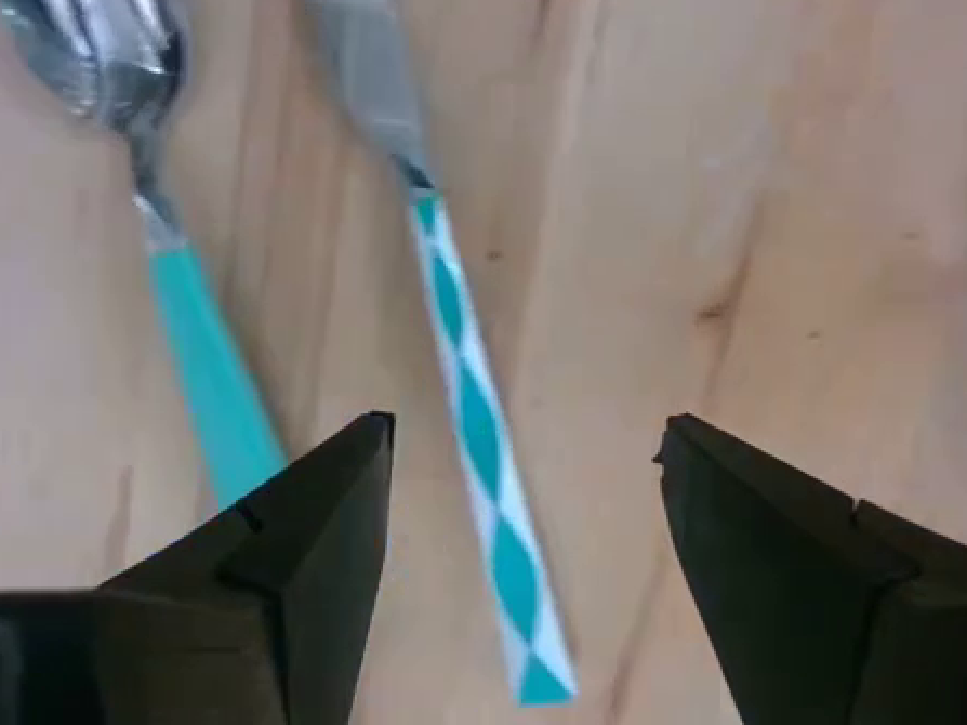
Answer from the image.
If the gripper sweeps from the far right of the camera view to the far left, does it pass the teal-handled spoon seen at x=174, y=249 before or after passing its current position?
after
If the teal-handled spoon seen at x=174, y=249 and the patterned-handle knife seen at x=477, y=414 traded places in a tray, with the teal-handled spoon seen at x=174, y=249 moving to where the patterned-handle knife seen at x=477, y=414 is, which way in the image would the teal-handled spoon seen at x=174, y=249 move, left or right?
right
